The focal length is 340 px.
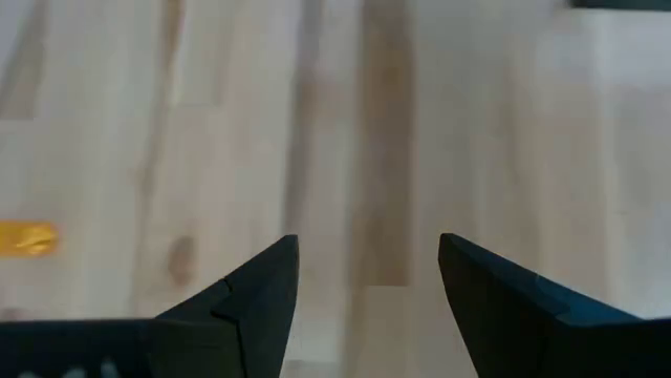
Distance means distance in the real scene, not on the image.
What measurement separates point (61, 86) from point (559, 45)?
367 millimetres

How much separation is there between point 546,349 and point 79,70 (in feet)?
1.03

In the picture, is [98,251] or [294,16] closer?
[98,251]

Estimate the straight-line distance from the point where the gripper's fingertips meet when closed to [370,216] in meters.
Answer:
0.12

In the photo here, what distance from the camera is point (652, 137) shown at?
9.51 inches

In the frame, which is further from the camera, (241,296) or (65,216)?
(65,216)

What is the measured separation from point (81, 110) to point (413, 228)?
249 mm

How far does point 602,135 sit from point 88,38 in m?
0.38

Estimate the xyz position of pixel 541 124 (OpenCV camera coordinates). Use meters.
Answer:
(0.143, -0.047, 0.242)

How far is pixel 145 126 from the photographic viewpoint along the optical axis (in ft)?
0.78

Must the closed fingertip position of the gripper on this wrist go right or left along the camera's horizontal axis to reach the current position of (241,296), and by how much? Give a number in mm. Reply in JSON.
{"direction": "left", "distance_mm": 30}

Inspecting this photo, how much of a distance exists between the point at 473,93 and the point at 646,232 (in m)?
0.15

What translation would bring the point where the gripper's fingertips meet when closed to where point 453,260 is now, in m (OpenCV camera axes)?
(0.020, 0.001, -0.014)

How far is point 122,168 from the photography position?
23.4 centimetres

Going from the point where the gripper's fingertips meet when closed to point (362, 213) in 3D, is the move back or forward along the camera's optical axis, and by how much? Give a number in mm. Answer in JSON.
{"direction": "forward", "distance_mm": 122}

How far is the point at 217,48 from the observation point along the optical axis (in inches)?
9.79

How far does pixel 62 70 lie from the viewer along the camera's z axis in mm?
245

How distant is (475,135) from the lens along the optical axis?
0.790ft

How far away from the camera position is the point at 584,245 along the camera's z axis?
0.23 meters

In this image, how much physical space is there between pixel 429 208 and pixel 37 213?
267mm

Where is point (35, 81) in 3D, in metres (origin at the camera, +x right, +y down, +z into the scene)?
(-0.222, -0.078, 0.243)

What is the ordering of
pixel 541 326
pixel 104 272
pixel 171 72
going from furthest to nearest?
pixel 171 72, pixel 104 272, pixel 541 326

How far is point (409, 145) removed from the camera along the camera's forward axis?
0.785 ft

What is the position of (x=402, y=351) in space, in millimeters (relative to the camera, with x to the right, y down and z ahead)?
(38, 104, 219)

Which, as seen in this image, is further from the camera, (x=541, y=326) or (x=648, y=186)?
(x=648, y=186)

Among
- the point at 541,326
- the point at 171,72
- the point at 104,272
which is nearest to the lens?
the point at 541,326

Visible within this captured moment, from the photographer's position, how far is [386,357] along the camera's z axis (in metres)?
0.22
